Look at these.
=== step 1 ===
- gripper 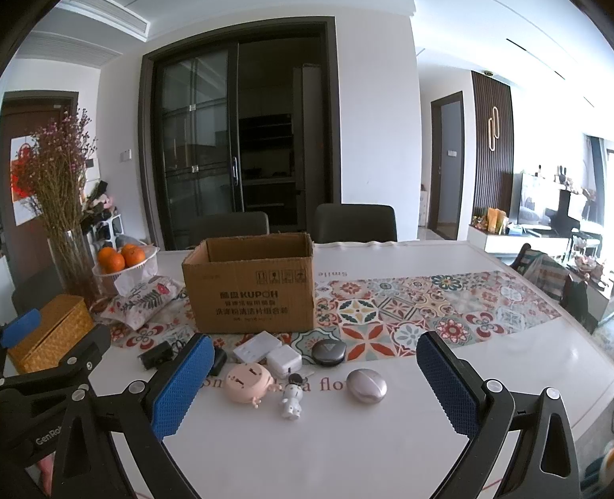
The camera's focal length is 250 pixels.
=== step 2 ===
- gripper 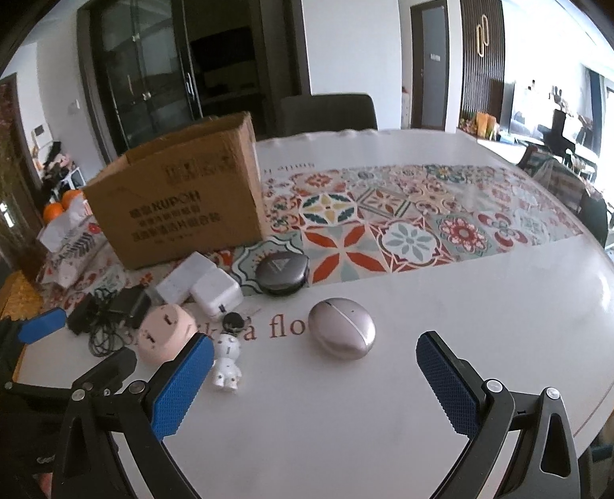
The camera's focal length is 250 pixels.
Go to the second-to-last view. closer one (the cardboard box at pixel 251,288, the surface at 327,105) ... cardboard box at pixel 251,288
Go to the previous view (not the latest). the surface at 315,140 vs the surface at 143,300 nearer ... surface at 143,300
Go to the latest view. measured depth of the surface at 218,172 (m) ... 0.244
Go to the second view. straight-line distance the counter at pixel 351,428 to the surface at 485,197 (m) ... 0.444
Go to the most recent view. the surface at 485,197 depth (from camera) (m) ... 0.367
